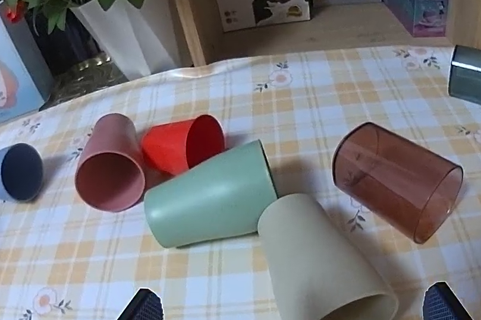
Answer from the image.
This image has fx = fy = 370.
Input: Under the convention that brightness falls off with distance from the lens in a depth image, which object shows up more dimly, the red cup at (175, 148) or the beige cup at (333, 300)?
Output: the red cup
Input: If someone looked at this image through the back of the sheet, on which side of the green cup at (221, 198) would they see the beige cup at (333, 300), right or left?
Output: left
Input: Which half of the photo should I crop off to keep the beige cup at (333, 300), right or left?
Output: left
Input: Turn the image a quarter turn anticlockwise: which of the green cup at (221, 198) or the red cup at (175, 148) is then nearer the right-hand edge?
Output: the green cup
